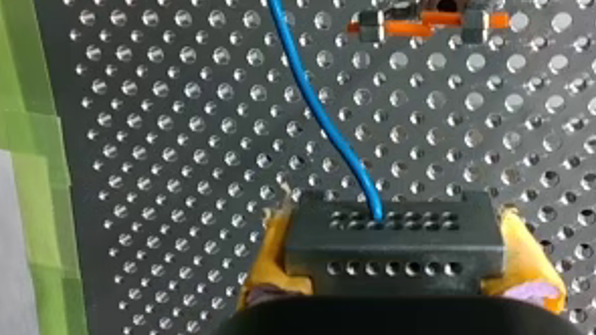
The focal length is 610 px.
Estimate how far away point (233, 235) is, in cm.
37.5
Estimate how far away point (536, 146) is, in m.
0.315
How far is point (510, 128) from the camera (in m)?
0.315
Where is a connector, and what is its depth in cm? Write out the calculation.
Pixel: (394, 233)
Opposite edges: (283, 242), (502, 245)
Span in the image = √((502 − 283)² + (245 − 242)²) = 219 px
Physical span ≈ 4.4 cm
Distance = focal length × physical span ÷ span in the image = 610 × 4.4 ÷ 219 = 12.3 cm
